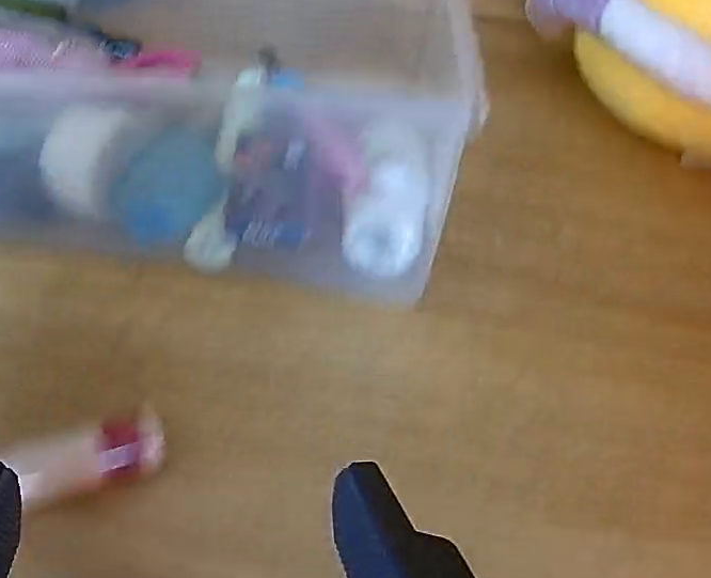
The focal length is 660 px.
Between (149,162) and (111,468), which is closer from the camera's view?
(111,468)

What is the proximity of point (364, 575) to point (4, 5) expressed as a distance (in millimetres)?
303

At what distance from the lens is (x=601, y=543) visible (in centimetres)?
16.2

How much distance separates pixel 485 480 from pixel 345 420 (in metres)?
0.04

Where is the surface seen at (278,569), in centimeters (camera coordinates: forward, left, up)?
(15.0, 1.6, -6.8)

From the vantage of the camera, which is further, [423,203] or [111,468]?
[423,203]

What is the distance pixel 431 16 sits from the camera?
29.1 cm

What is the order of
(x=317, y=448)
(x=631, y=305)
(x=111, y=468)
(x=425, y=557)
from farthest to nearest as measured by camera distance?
(x=631, y=305)
(x=317, y=448)
(x=111, y=468)
(x=425, y=557)

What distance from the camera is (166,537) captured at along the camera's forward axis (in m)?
0.15

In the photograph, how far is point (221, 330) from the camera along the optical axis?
0.660ft

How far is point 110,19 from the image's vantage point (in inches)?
12.01

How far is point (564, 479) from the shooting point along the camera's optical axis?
6.91 inches

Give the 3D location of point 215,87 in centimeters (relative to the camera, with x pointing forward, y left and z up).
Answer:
(16.2, 3.4, 5.2)

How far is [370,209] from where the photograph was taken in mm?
189

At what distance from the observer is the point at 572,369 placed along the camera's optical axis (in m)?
0.20

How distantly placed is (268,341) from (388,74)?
173 millimetres

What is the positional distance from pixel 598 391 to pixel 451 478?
0.06 metres

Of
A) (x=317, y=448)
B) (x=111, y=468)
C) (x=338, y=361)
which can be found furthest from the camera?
(x=338, y=361)

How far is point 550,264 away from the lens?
23.6cm

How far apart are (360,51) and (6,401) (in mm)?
228

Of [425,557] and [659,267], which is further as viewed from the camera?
[659,267]

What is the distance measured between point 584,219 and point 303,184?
0.13 meters

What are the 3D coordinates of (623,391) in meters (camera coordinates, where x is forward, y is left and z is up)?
(0.198, -0.088, -0.031)
